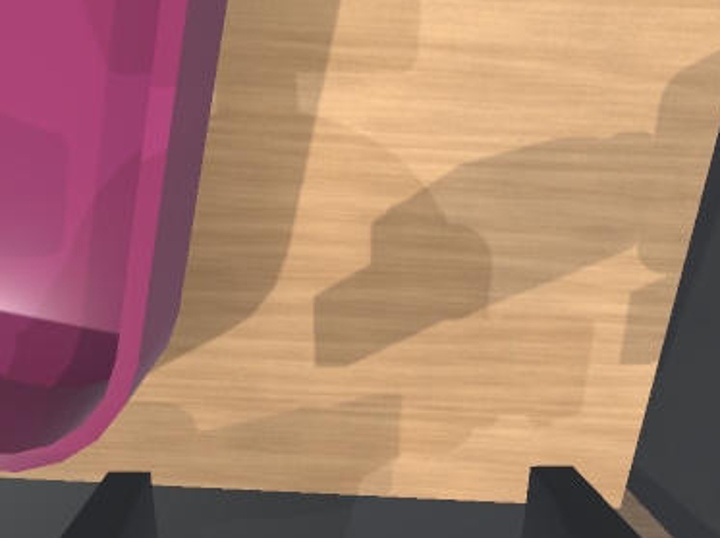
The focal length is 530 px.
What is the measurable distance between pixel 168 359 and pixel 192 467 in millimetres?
33

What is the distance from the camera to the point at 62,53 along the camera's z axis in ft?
0.379

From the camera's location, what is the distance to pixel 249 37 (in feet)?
0.399

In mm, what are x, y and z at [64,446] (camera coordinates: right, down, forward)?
(-61, 37, 102)

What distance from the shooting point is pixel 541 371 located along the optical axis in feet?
0.482

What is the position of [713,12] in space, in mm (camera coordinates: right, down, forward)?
(78, -57, 131)

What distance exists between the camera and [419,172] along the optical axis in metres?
0.132

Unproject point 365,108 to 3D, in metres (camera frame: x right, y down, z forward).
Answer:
(0.001, -0.037, 0.128)

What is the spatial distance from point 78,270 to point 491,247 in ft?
0.339

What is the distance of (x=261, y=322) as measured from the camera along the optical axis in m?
0.137

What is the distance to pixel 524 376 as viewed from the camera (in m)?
0.147

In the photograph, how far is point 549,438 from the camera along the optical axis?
0.152 meters

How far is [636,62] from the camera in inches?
5.18

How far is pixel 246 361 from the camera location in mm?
138
